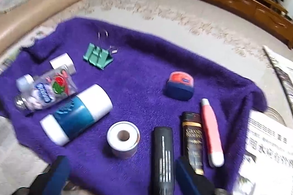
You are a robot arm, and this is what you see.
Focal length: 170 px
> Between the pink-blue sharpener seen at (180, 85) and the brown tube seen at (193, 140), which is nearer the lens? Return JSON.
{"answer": "brown tube"}
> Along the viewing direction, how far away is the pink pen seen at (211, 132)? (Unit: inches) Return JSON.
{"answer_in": 6.9}
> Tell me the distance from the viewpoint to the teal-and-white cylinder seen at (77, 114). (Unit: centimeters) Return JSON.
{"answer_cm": 17.0}
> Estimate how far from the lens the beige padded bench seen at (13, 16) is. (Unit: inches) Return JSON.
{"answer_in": 12.7}
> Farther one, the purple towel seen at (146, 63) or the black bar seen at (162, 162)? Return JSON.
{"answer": "purple towel"}
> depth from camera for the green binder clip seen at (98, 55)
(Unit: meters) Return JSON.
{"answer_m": 0.244}
